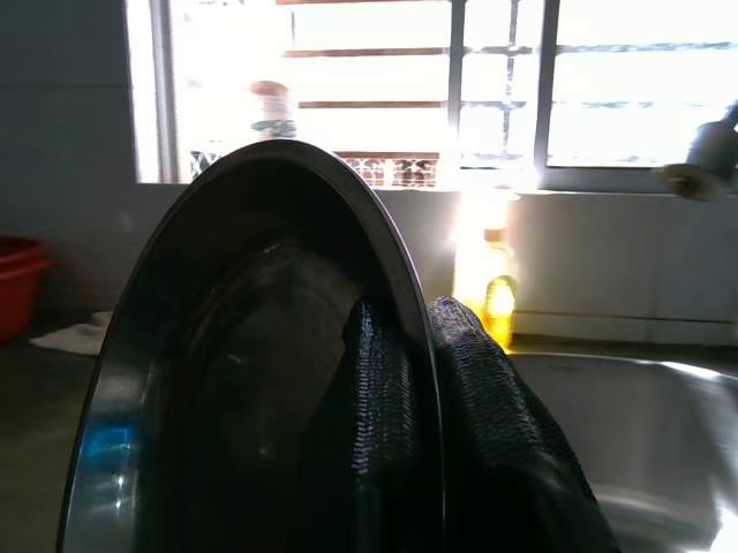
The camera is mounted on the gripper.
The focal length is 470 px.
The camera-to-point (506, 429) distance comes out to 6 cm.
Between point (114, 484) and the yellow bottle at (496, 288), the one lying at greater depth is the yellow bottle at (496, 288).
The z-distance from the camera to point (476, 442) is 6 cm.
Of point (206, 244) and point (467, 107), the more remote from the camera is point (467, 107).
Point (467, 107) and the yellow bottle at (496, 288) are 30 cm apart.
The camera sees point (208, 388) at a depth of 19 cm.
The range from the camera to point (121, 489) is 18 cm.
